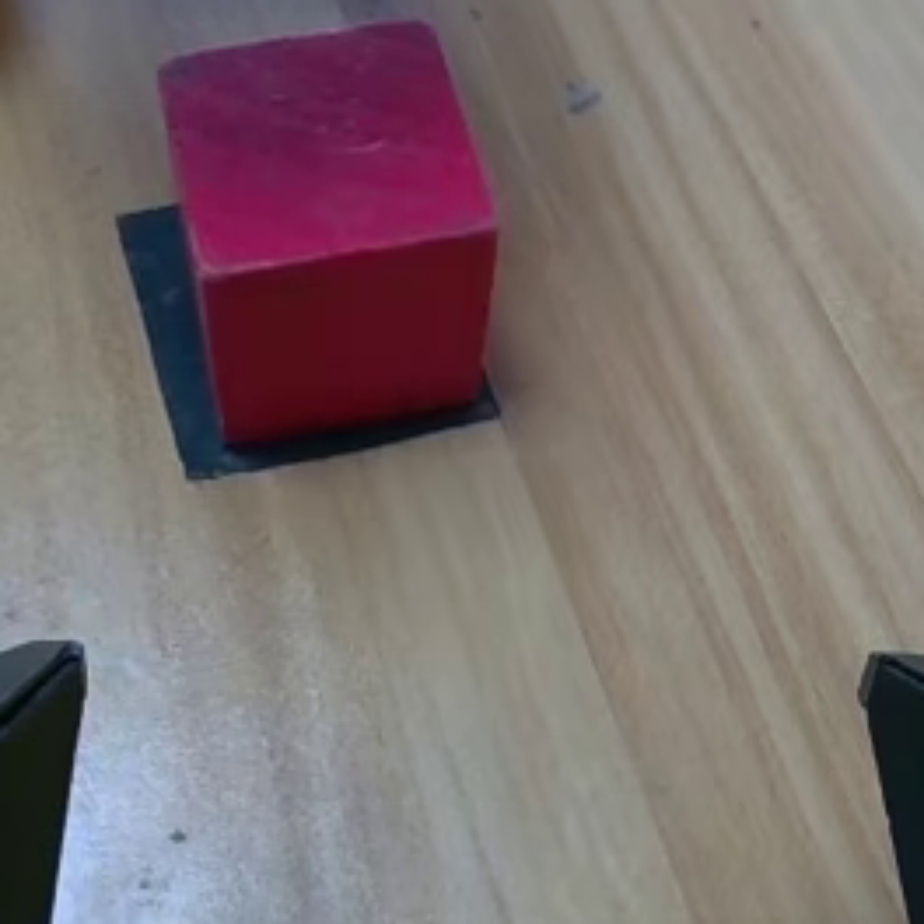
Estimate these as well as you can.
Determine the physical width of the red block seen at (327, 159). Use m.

0.041 m.

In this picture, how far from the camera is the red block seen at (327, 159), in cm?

18.8 cm.

